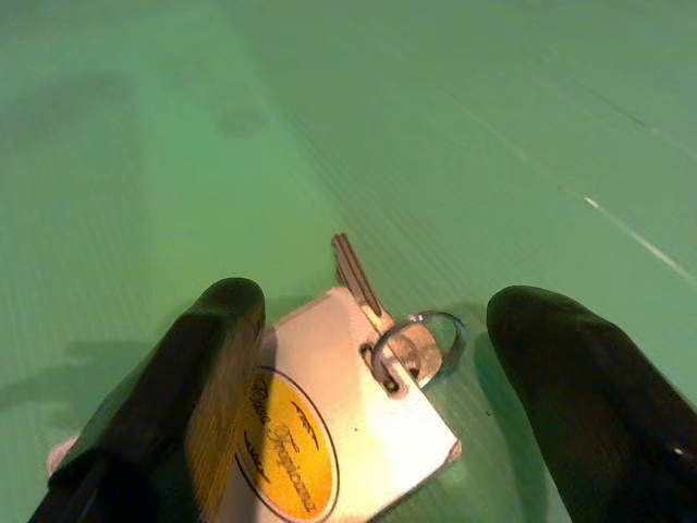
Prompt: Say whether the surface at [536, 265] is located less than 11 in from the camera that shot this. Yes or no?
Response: Yes

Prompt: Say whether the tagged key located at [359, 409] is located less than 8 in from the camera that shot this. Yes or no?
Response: Yes

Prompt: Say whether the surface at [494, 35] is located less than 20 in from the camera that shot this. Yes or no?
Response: Yes

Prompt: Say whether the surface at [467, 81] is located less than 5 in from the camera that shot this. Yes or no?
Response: No

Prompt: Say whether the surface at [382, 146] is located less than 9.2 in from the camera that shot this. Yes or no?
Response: Yes

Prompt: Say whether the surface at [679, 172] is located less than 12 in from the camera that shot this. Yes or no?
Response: Yes

